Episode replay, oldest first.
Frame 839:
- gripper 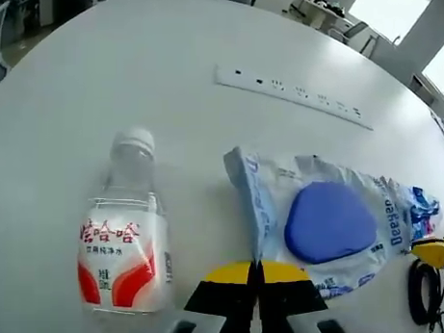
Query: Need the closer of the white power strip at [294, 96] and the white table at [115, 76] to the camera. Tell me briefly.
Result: The white table is closest.
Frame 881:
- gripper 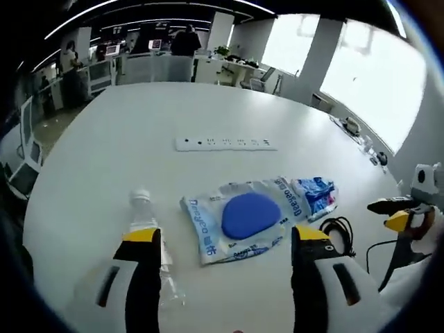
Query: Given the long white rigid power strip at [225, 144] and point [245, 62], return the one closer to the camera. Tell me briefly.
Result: The long white rigid power strip at [225, 144], I think.
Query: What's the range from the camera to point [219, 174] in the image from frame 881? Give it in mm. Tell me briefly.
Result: About 294 mm from the camera.
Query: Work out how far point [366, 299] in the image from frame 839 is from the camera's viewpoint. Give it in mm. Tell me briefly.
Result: Somewhere near 128 mm.
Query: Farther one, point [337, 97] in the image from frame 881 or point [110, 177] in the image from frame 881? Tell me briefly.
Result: Point [337, 97] in the image from frame 881 sits farther back.
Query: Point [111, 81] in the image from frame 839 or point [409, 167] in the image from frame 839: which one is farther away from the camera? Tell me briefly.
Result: Point [409, 167] in the image from frame 839 is the farther one.
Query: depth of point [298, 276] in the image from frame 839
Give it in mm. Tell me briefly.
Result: 86 mm, roughly.
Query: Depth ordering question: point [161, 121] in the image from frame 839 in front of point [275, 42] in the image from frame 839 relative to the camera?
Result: yep
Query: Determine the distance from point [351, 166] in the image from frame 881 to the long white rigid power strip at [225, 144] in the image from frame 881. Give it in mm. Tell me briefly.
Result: approx 600 mm
